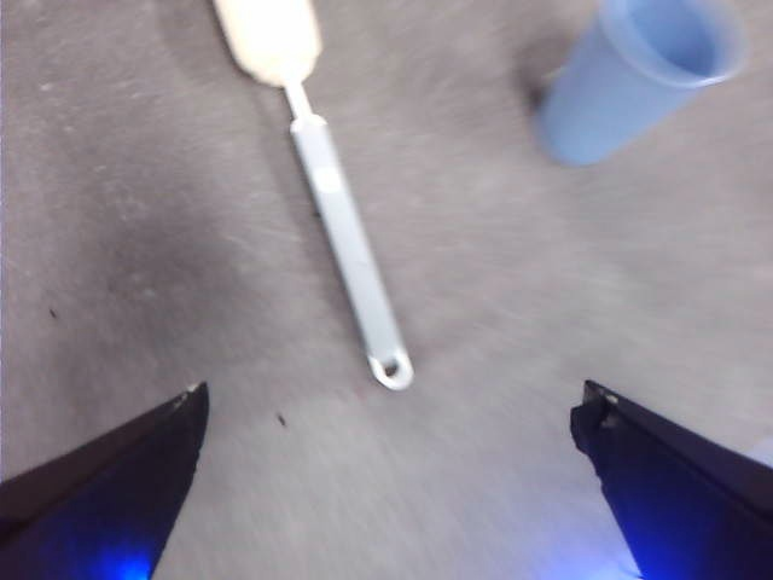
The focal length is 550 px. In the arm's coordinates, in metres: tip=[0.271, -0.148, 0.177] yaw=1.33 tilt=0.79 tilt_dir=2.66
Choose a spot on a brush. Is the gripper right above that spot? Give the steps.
Brush: at (343, 241)
Going straight down, the gripper lands at: (321, 466)
Error right in the picture ≈ 0.005 m
Error up in the picture ≈ 0.123 m
Picture right, in the arm's axes = (cos(yaw), sin(yaw)) = (cos(1.33), sin(1.33)) = (0.238, 0.971)
Picture up, in the arm's axes = (-sin(yaw), cos(yaw)) = (-0.971, 0.238)
Move = error right × picture right + error up × picture up = 0.005 × (0.238, 0.971) + 0.123 × (-0.971, 0.238) = (-0.118, 0.034) m
Goal = tip + move = (0.271, -0.148) + (-0.118, 0.034) = (0.153, -0.114) m
Distance to move = √((-0.118)² + 0.034²) = 0.123 m
Lined up (within 0.02 m)? 0.123 ≥ 0.02, so no
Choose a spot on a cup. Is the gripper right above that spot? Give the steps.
Cup: at (628, 74)
Going straight down, the gripper lands at: (321, 466)
Error right in the picture ≈ 0.144 m
Error up in the picture ≈ 0.196 m
Picture right, in the arm's axes = (cos(yaw), sin(yaw)) = (cos(1.33), sin(1.33)) = (0.238, 0.971)
Picture up, in the arm's axes = (-sin(yaw), cos(yaw)) = (-0.971, 0.238)
Move = error right × picture right + error up × picture up = 0.144 × (0.238, 0.971) + 0.196 × (-0.971, 0.238) = (-0.156, 0.186) m
Goal = tip + move = (0.271, -0.148) + (-0.156, 0.186) = (0.115, 0.038) m
Distance to move = √((-0.156)² + 0.186²) = 0.243 m
Lined up (within 0.02 m)? 0.243 ≥ 0.02, so no
